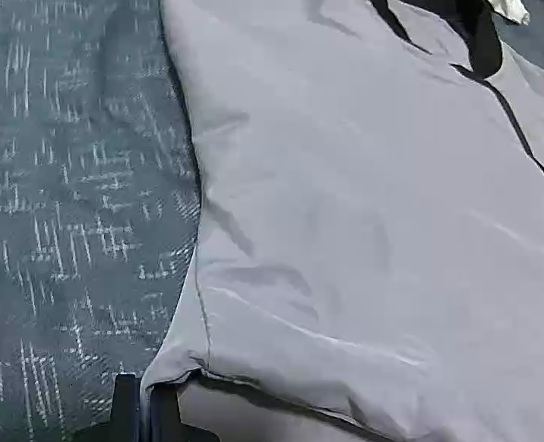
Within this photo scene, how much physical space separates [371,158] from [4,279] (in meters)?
0.131

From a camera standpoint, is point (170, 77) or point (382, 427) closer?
point (382, 427)

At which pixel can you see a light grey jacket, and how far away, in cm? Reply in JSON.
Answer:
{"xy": [406, 217], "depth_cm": 16.1}

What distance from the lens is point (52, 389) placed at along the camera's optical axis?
0.107 m

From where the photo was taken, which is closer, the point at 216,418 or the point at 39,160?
the point at 216,418

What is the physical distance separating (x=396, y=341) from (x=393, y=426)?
24 mm

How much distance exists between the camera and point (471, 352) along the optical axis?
0.460 ft

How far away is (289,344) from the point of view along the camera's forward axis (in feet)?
0.405

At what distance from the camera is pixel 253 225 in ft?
0.474

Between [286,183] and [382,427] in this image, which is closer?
[382,427]

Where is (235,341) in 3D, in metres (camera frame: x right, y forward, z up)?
(-0.009, 0.122, -0.031)

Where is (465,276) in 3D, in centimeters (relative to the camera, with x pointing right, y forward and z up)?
(7.0, 15.8, -1.7)

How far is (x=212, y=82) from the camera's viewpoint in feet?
0.577

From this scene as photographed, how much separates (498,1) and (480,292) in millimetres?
512

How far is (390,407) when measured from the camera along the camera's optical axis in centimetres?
11.9

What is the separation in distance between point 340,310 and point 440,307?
3.8 cm

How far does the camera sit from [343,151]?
0.169 m

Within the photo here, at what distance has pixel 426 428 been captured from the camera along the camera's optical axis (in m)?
0.120
